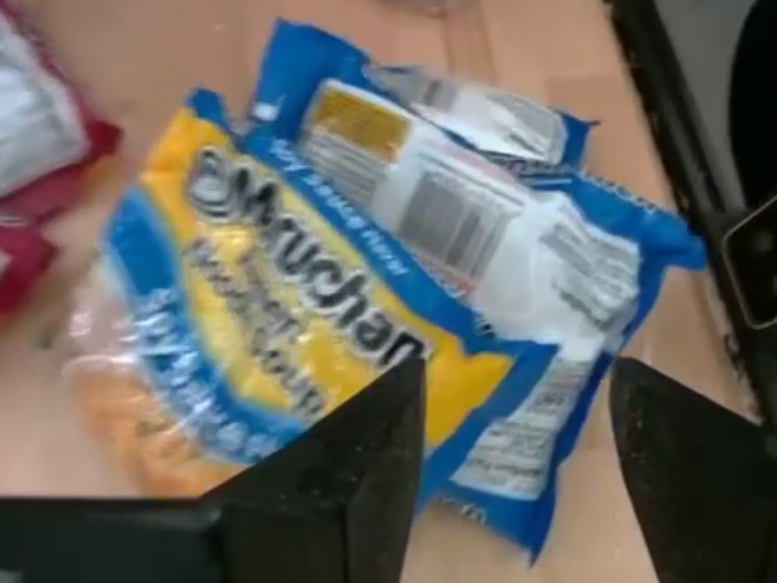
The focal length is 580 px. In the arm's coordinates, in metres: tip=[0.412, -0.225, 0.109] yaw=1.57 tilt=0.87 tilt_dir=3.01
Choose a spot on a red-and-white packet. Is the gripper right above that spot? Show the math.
Red-and-white packet: pixel (8, 134)
Going straight down, the gripper lands at: (467, 449)
Error right in the picture ~ -0.170 m
Error up in the picture ~ 0.115 m
Picture right, in the arm's axes = (cos(yaw), sin(yaw)) = (cos(1.57), sin(1.57)) = (0.001, 1.000)
Picture up, in the arm's axes = (-sin(yaw), cos(yaw)) = (-1.000, 0.001)
Move = error right * picture right + error up * picture up = -0.170 * (0.001, 1.000) + 0.115 * (-1.000, 0.001) = (-0.115, -0.170) m
New position = tip + move = (0.412, -0.225) + (-0.115, -0.170) = (0.297, -0.395) m
Distance to move = sqrt((-0.115)**2 + (-0.170)**2) = 0.205 m
Lined up (within 0.02 m)? 0.205 >= 0.02, so no
